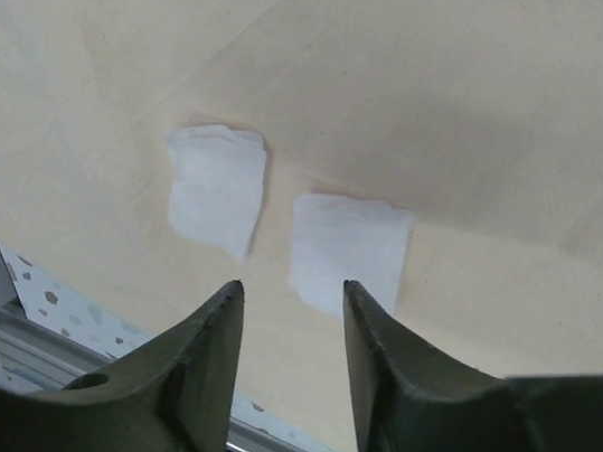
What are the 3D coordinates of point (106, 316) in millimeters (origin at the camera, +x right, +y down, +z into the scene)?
(-142, 66, 325)

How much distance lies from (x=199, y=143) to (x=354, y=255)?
0.08 m

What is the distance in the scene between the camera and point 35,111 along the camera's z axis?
0.743 feet

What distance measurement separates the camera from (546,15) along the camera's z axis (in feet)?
0.40

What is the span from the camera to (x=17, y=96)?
0.23m

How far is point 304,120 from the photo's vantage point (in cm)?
17.0

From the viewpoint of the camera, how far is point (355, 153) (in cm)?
16.9

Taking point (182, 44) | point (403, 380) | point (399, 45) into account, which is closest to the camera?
point (403, 380)

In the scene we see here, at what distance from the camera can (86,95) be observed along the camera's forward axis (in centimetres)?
20.7

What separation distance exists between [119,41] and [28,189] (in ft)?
0.43

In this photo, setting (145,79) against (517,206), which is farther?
(145,79)

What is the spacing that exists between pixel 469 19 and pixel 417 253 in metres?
0.09

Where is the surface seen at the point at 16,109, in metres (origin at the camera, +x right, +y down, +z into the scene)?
(-0.150, -0.062, 0.231)

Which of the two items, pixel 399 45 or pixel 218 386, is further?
pixel 399 45

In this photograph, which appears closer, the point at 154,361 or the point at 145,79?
the point at 154,361

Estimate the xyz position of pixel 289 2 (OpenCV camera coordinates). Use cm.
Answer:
(-0.4, -7.7, 14.8)

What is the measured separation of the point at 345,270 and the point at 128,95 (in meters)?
0.13

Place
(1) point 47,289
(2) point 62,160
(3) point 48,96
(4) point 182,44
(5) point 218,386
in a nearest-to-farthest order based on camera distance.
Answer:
(5) point 218,386
(4) point 182,44
(3) point 48,96
(2) point 62,160
(1) point 47,289

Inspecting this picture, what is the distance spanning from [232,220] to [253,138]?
1.87 inches

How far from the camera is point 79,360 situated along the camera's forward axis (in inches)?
15.49

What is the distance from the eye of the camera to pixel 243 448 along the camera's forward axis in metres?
0.36

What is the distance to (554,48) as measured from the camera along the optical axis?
0.409 feet
